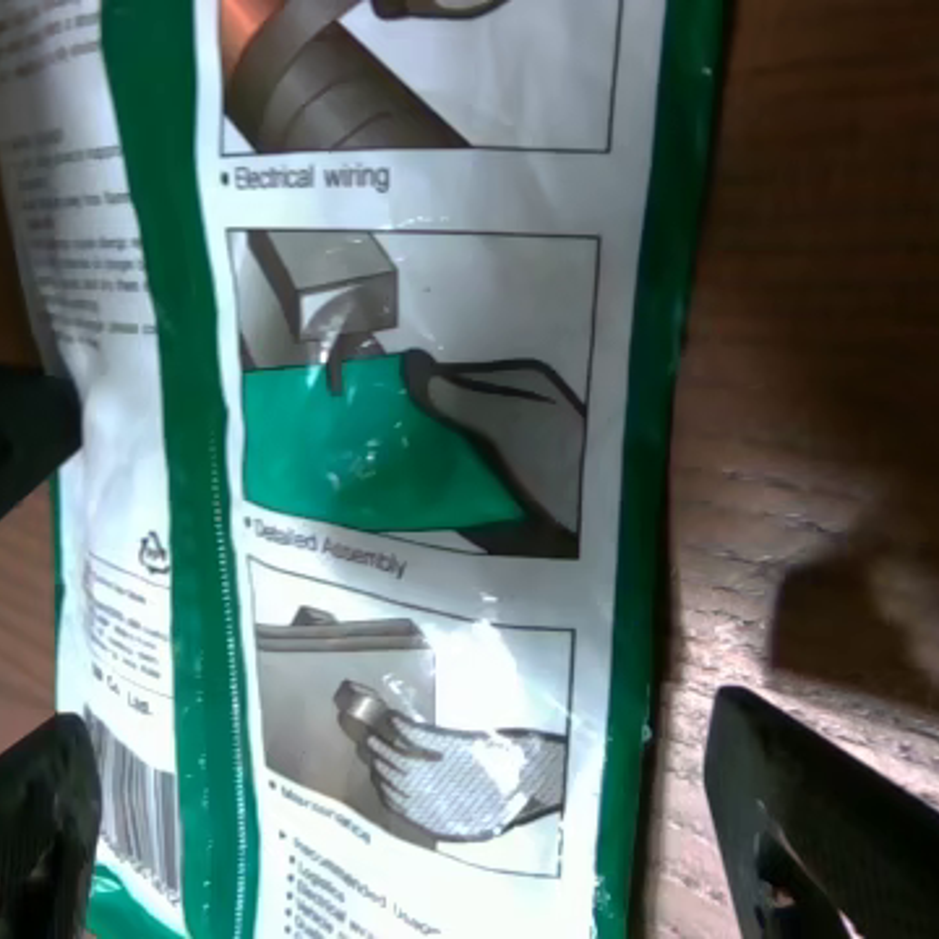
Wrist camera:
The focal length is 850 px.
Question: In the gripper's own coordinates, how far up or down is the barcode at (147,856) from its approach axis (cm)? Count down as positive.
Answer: 7.1

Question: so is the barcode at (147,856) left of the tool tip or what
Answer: Yes.

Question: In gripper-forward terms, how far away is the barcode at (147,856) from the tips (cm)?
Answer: 5.0

